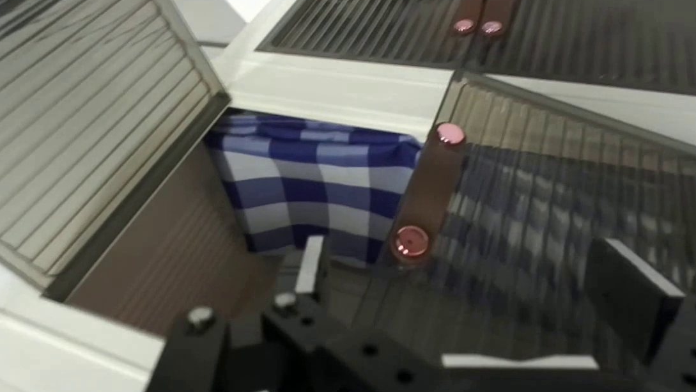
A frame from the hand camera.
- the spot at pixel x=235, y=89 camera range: 42 cm
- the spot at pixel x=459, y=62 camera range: 39 cm
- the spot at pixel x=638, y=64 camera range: 35 cm
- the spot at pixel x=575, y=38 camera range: 38 cm
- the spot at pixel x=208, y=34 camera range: 116 cm
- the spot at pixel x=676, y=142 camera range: 29 cm
